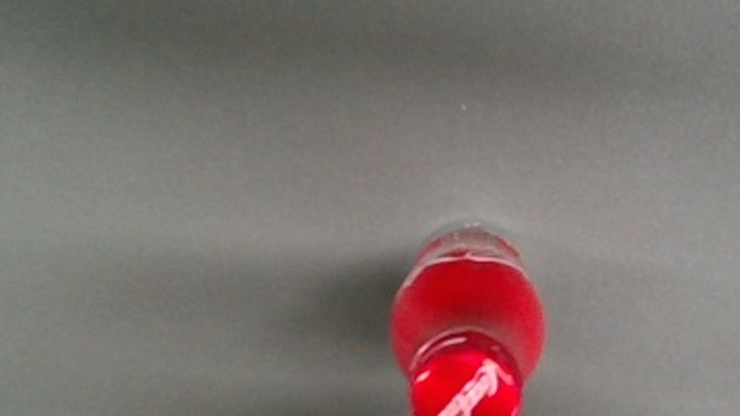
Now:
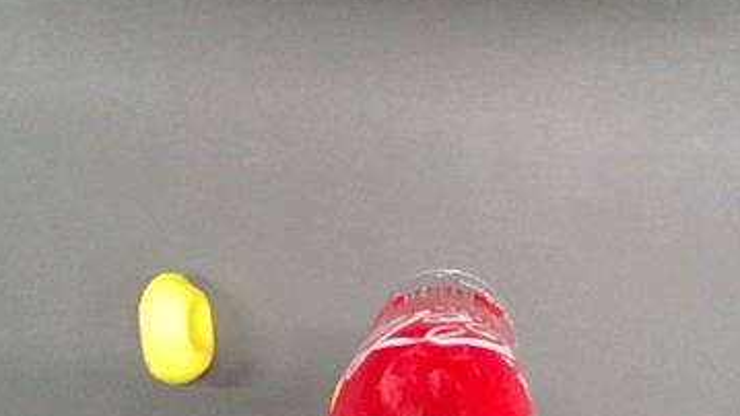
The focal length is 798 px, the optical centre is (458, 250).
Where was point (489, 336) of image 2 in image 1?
moved
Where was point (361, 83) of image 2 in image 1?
[244, 236]
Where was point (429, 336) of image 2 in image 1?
moved
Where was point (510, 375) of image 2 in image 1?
moved
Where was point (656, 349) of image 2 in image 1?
out of view
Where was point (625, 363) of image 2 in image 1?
out of view
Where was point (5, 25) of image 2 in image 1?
out of view
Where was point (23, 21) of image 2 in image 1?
out of view
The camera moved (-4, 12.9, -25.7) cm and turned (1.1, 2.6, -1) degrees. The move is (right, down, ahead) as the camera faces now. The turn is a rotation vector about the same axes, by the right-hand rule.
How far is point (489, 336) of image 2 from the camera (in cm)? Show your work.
In image 1: it moved, so can't triangulate
Depth by eye ≈ 19.6 cm
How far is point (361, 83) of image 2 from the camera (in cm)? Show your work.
In image 1: (244, 236)
Lens distortion: small
Without the rotation = (244, 236) rotated by (-1.1, -2.6, 1) degrees = (205, 247)
Disparity in y = 247 − 83 = 164 px
Pixels from centre = 247 − 250 = -3 px
Depth = (focal length × move down − pixels from centre × move ahead) / disparity = (798 × 12.9 − (-3) × (-25.7)) / 164 = (10294.2 − 77.1) / 164 = 10217.1 / 164 = 62.3 cm
